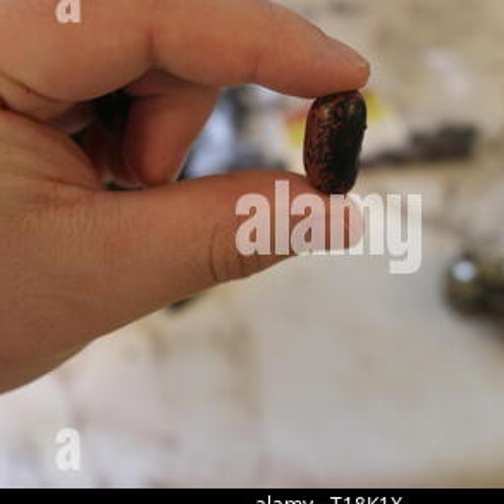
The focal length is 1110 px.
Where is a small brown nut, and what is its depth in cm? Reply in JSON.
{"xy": [334, 141], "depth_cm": 24.1}
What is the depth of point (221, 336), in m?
0.337
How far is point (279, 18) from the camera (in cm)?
24.2
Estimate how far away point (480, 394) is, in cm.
32.2
